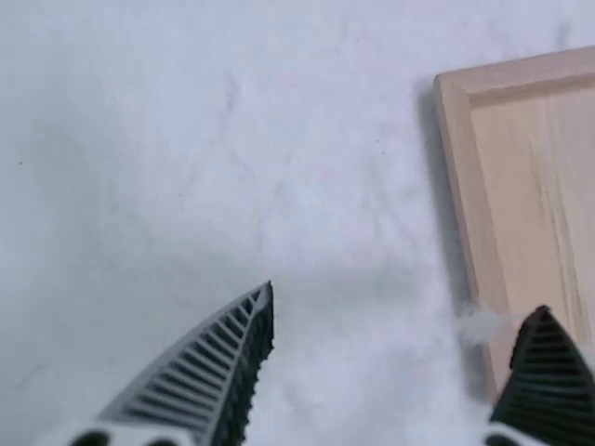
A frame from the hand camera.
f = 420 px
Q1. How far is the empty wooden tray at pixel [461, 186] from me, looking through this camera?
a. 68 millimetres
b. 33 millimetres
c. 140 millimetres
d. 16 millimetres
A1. c. 140 millimetres

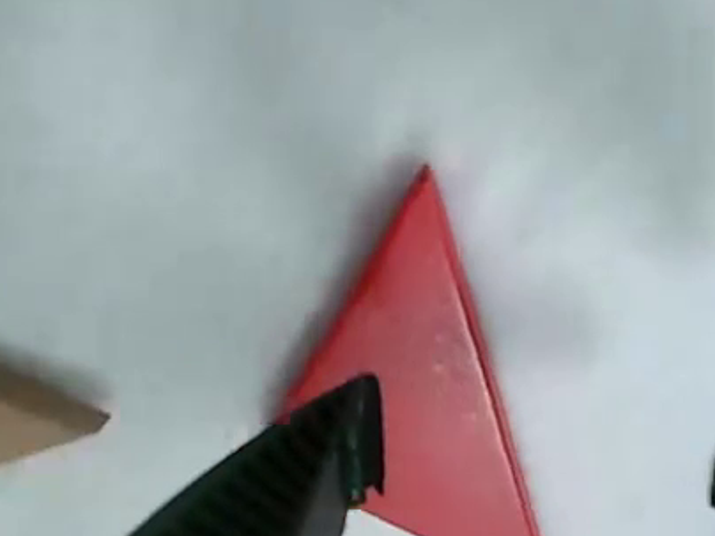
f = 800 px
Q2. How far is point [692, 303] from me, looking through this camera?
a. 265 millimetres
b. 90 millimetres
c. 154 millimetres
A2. c. 154 millimetres

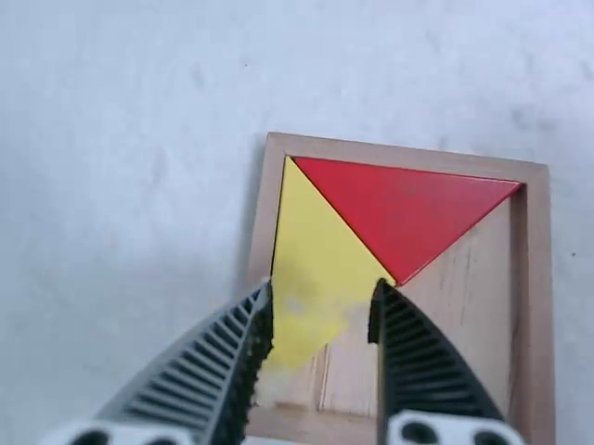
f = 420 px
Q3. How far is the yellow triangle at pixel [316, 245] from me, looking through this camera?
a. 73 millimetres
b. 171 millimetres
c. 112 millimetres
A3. b. 171 millimetres

